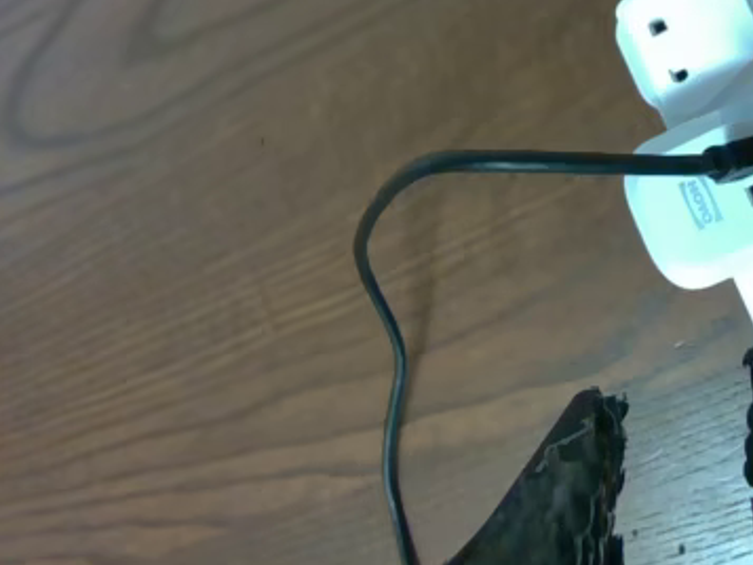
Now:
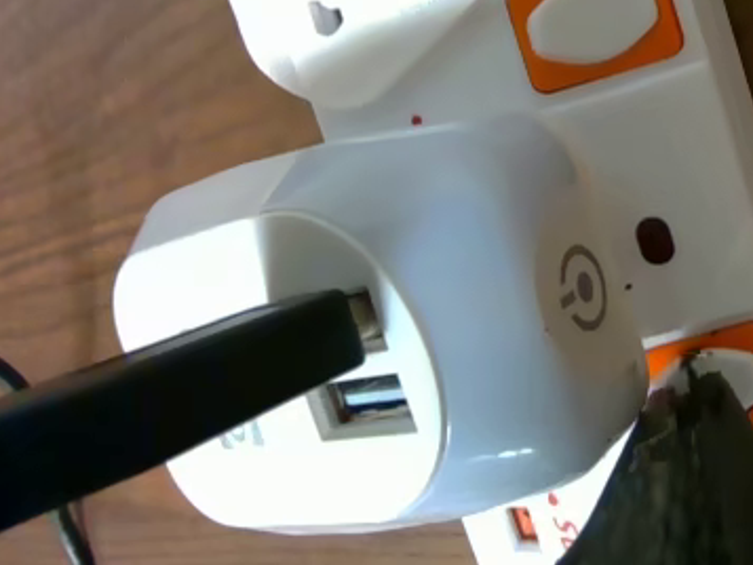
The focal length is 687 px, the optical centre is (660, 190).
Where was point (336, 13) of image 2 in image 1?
[683, 72]
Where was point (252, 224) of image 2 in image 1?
[719, 129]
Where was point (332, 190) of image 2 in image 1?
[751, 112]
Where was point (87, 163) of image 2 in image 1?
[440, 204]
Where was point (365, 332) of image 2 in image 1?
out of view
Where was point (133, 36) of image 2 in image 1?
[487, 121]
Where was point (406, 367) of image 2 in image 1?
out of view
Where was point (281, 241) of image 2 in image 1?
[735, 131]
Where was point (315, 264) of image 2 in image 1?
[752, 135]
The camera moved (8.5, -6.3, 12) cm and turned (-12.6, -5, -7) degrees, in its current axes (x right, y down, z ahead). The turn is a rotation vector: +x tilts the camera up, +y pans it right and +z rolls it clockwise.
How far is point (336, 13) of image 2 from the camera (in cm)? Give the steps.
Match in image 1: (683, 72)
Lens distortion: small
Without the rotation = (683, 72) rotated by (12.6, 5, 7) degrees = (772, -86)
Disparity in x = 772 - 336 = 436 px
Pixels from centre = 772 - 660 = 112 px
Depth = (focal length * move right - pixels from centre * move ahead) / disparity = (687 * 8.5 - 112 * 12) / 436 = (5839.5 - 1344) / 436 = 4495.5 / 436 = 10.3 cm
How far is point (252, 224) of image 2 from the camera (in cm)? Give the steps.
Match in image 1: (719, 129)
Lens distortion: small
Without the rotation = (719, 129) rotated by (12.6, 5, 7) degrees = (801, -18)
Disparity in x = 801 - 252 = 549 px
Pixels from centre = 801 - 660 = 141 px
Depth = (focal length * move right - pixels from centre * move ahead) / disparity = (687 * 8.5 - 141 * 12) / 549 = (5839.5 - 1692) / 549 = 4147.5 / 549 = 7.6 cm
